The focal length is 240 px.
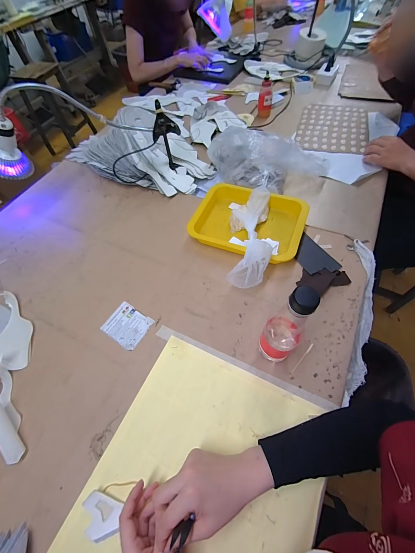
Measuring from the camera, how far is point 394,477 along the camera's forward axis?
26.6 cm

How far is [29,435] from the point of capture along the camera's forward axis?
1.355 ft

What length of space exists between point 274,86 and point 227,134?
606 millimetres

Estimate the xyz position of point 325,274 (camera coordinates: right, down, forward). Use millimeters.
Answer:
(246, -6, 506)

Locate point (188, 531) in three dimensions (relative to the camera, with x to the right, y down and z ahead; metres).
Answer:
(-0.022, 0.292, 0.283)

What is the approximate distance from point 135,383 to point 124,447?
96 millimetres

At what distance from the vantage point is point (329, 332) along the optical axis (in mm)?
460

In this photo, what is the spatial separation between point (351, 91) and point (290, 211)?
76.5 centimetres

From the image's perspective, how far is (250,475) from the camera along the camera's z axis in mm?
313

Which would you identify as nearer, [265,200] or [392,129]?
[265,200]

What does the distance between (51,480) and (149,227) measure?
1.711 feet

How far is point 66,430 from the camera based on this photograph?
414 mm

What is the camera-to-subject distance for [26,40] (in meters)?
1.880

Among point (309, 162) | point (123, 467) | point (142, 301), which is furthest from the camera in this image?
point (309, 162)

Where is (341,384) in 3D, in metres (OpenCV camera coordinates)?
(0.228, 0.184, 0.414)

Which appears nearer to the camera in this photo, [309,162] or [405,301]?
[309,162]

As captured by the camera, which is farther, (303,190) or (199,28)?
(199,28)

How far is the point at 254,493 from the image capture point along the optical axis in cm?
30.1

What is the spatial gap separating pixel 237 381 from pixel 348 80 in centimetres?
126.0

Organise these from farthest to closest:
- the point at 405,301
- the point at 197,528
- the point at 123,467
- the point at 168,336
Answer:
the point at 405,301 → the point at 168,336 → the point at 123,467 → the point at 197,528

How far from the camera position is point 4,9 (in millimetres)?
1610

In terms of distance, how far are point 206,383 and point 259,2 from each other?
218.6cm

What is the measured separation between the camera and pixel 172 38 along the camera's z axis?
3.865 ft
